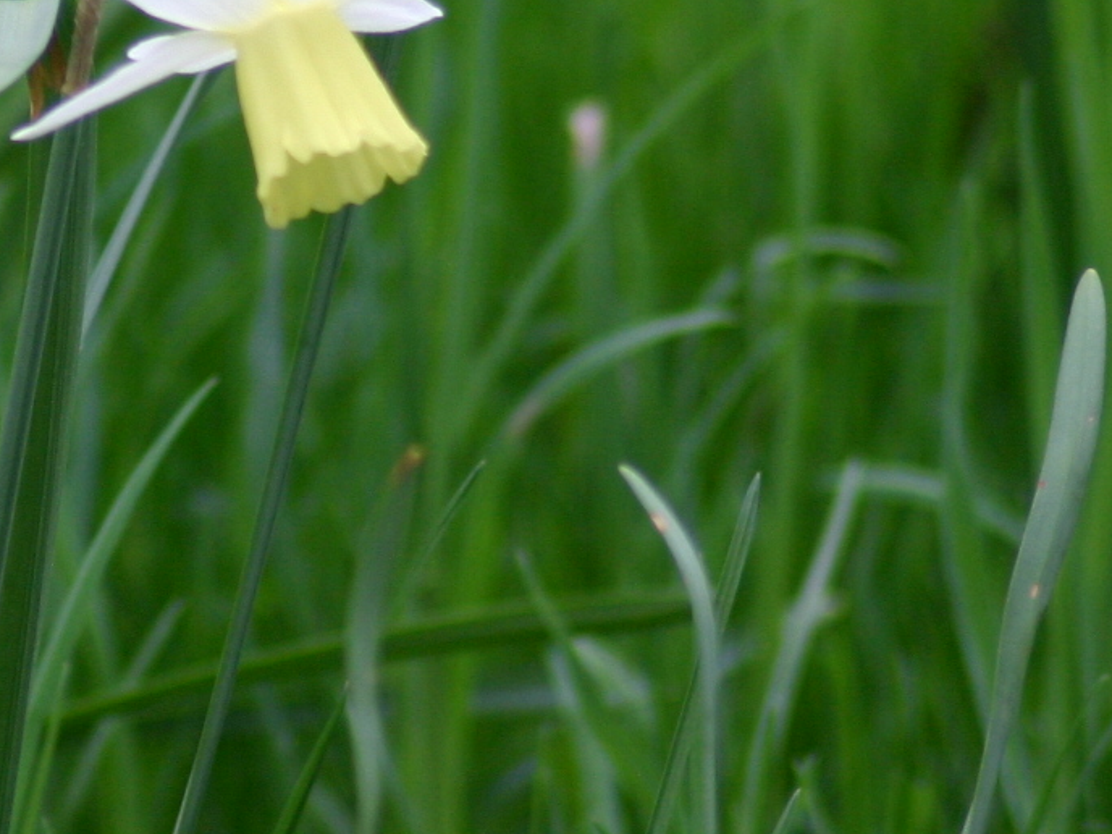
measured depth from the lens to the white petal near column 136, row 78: 381 mm
